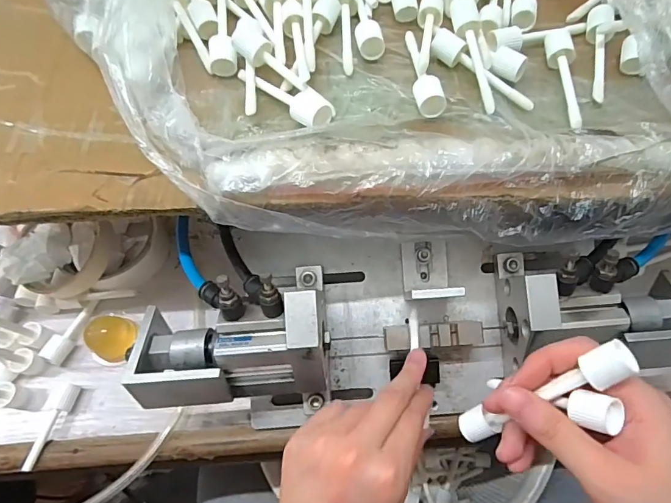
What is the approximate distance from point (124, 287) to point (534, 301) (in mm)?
342

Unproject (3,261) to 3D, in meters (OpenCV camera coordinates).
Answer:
(-0.272, 0.008, 0.399)

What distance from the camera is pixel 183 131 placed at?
273mm

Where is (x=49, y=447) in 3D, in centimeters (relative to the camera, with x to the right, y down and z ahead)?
(-21.7, 15.1, 36.5)

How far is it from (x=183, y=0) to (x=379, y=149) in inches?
7.63

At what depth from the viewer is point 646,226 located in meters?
0.273

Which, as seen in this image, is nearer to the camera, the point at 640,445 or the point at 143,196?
the point at 640,445

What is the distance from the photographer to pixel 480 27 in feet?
1.004

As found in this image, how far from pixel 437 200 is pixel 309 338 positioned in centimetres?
11.7

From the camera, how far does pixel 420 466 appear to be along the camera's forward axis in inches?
21.55

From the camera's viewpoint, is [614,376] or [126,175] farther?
[126,175]

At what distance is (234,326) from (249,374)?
3.7cm

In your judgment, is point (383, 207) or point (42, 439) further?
point (42, 439)

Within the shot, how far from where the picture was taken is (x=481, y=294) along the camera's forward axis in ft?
1.137

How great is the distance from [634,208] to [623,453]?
13.7 cm

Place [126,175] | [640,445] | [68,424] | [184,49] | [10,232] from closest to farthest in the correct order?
1. [640,445]
2. [126,175]
3. [184,49]
4. [68,424]
5. [10,232]

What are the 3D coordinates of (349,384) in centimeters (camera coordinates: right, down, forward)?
(1.3, 10.3, 34.6)

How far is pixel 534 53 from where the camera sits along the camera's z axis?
1.028 feet

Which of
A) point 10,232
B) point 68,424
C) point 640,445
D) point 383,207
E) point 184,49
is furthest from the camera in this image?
point 10,232

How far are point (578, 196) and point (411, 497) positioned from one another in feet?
1.402

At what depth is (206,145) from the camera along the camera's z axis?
0.874 feet

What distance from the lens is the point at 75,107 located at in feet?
1.073

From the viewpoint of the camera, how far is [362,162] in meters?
0.261
